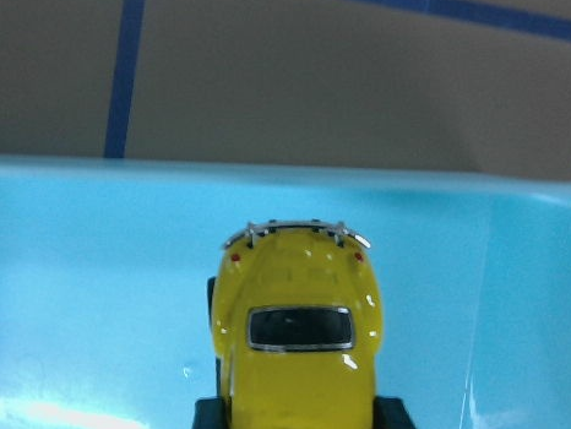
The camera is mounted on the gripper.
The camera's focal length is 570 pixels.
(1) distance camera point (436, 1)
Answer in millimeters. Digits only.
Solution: 279
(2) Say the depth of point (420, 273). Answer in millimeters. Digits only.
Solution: 300
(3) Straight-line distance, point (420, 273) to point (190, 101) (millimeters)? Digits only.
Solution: 148
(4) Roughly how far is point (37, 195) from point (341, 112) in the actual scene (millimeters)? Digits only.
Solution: 159
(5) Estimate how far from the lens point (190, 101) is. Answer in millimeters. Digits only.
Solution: 281
